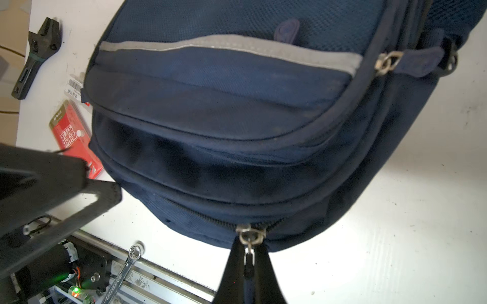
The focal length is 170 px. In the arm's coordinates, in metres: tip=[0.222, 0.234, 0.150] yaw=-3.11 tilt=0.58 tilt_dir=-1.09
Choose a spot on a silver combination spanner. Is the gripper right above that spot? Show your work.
Silver combination spanner: at (126, 265)
Going straight down, the gripper lands at: (276, 193)
Gap right in the image ≈ -0.255 m
Gap up in the image ≈ -0.128 m
Image right, in the arm's axes = (cos(yaw), sin(yaw)) = (cos(-3.11), sin(-3.11)) = (-1.000, -0.032)
Image up, in the arm's axes = (-sin(yaw), cos(yaw)) = (0.032, -1.000)
Move = gap right × image right + gap up × image up = -0.255 × (-1.000, -0.032) + (-0.128) × (0.032, -1.000) = (0.251, 0.136) m
Target = tip + move = (0.222, 0.234) + (0.251, 0.136) = (0.473, 0.370) m
Distance to move = √(0.251² + 0.136²) = 0.285 m
Lined up (within 0.02 m)? 0.285 ≥ 0.02, so no
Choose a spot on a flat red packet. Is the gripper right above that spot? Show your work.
Flat red packet: at (71, 132)
Going straight down, the gripper lands at: (276, 193)
Gap right in the image ≈ -0.400 m
Gap up in the image ≈ 0.092 m
Image right, in the arm's axes = (cos(yaw), sin(yaw)) = (cos(-3.11), sin(-3.11)) = (-1.000, -0.032)
Image up, in the arm's axes = (-sin(yaw), cos(yaw)) = (0.032, -1.000)
Move = gap right × image right + gap up × image up = -0.400 × (-1.000, -0.032) + 0.092 × (0.032, -1.000) = (0.403, -0.079) m
Target = tip + move = (0.222, 0.234) + (0.403, -0.079) = (0.625, 0.155) m
Distance to move = √(0.403² + (-0.079)²) = 0.411 m
Lined up (within 0.02 m)? 0.411 ≥ 0.02, so no
